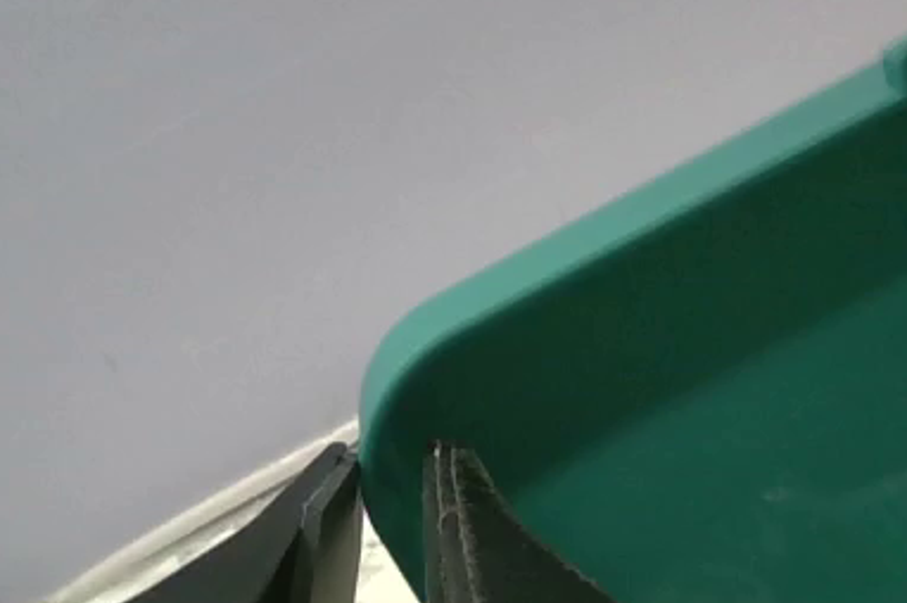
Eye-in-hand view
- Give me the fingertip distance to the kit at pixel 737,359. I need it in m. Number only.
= 0.082
